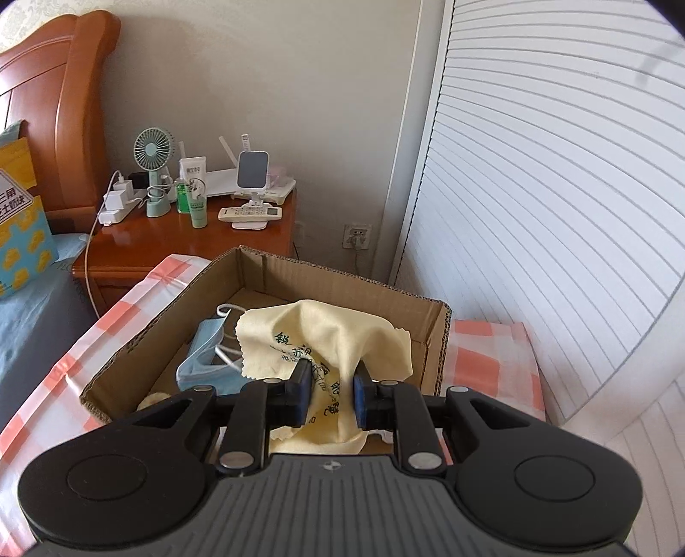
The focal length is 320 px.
> Say the depth of point (341, 549). Round it.
Estimated at 4 centimetres.
> If I drew a straight line from point (546, 277) to point (400, 122), how long would it be? Round it.
It comes to 60 centimetres.
> How far back from the lens is point (400, 122)? Round it.
76 centimetres.
> Along the viewing direction, how far away is point (535, 212)? Round it.
Roughly 37 centimetres from the viewpoint.
> Please report the distance between the lens and point (186, 128). Round it.
Close to 72 centimetres.
> Measure point (341, 549) to point (535, 212), straight line. Round it.
Roughly 46 centimetres in a straight line.
